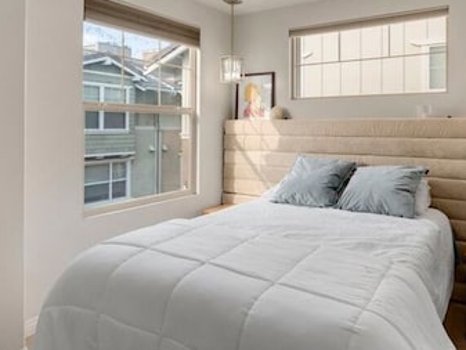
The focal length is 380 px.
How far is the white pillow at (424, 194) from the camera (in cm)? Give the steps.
Opposite edges: (423, 178), (423, 214)
True span ≈ 26.5 cm
Span in the image = 214 - 178 = 36 px
Depth = focal length * true span / span in the image = 380 * 26.5 / 36 = 279.7 cm
